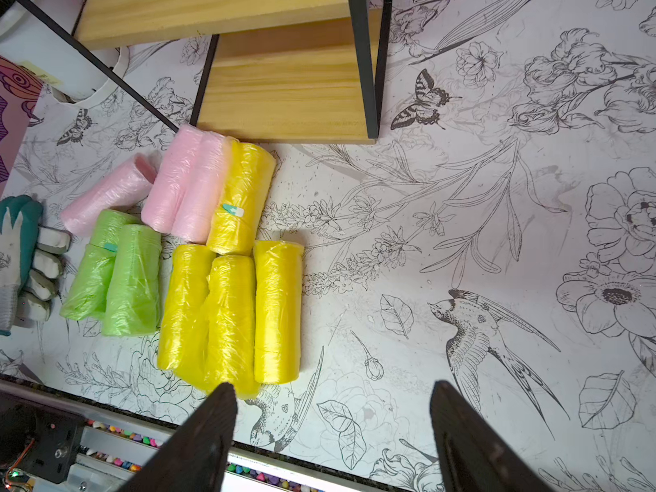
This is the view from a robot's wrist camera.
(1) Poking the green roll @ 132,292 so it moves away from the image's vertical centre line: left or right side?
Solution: right
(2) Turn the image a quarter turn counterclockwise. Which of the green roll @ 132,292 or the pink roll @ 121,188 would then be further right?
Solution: the green roll
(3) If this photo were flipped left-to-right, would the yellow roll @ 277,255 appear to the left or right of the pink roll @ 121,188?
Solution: left
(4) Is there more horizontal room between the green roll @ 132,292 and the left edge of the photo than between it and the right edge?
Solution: no
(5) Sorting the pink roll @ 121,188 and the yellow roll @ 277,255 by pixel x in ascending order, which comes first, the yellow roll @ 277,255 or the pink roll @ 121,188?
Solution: the pink roll
